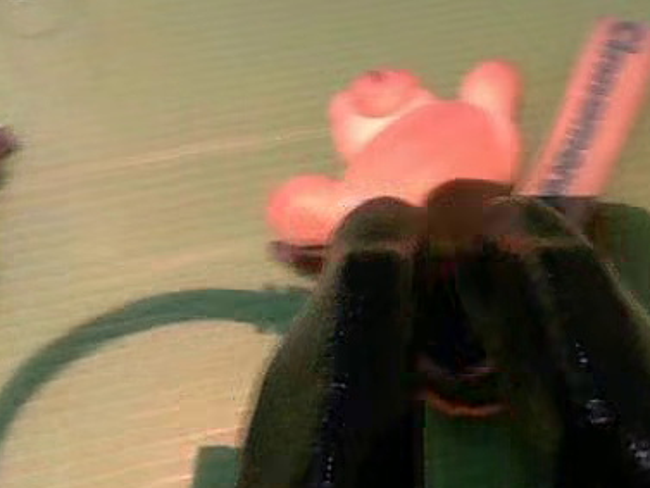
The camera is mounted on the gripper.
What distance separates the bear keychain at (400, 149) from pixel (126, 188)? 5.5 centimeters
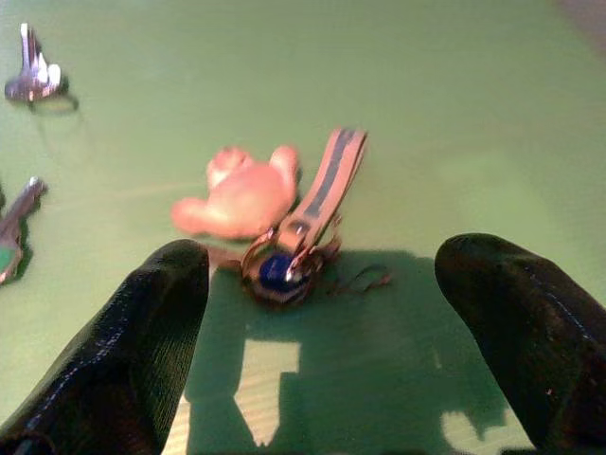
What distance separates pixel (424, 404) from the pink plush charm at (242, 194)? 9.3 centimeters
